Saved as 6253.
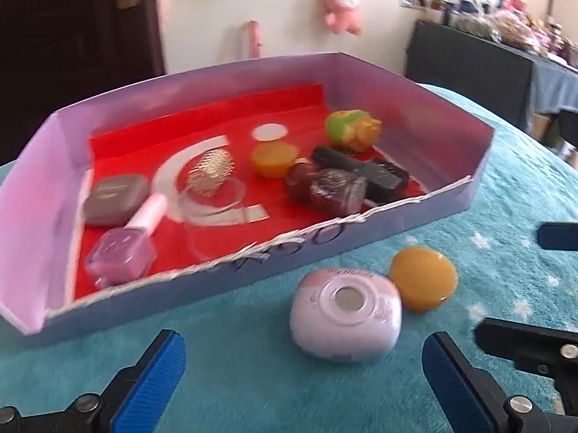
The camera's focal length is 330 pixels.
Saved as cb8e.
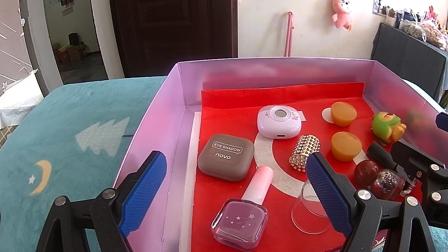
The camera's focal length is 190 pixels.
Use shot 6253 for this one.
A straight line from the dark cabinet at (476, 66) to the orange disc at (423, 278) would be 125.6 cm long.
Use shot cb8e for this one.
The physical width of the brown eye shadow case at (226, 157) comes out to 4.7 cm.
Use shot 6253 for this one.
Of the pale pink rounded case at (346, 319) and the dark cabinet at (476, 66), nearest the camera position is the pale pink rounded case.
